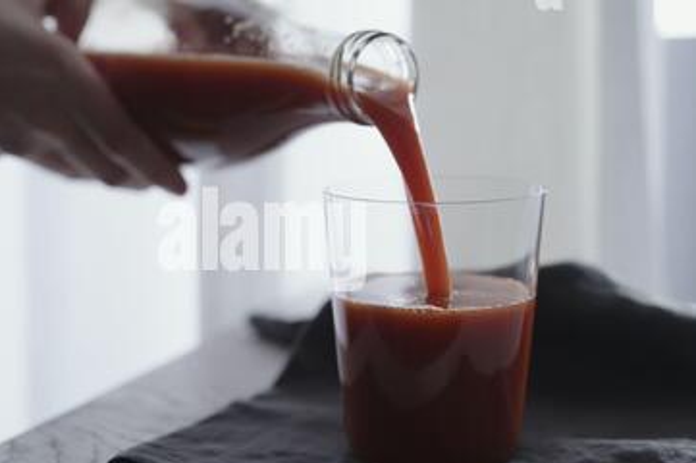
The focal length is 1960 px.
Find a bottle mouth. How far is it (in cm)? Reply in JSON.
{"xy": [371, 70], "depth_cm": 75.7}
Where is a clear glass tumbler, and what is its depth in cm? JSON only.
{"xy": [427, 346], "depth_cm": 71.5}
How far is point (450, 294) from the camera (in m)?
0.73
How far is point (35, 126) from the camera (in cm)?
80.0
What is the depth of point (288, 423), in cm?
78.6
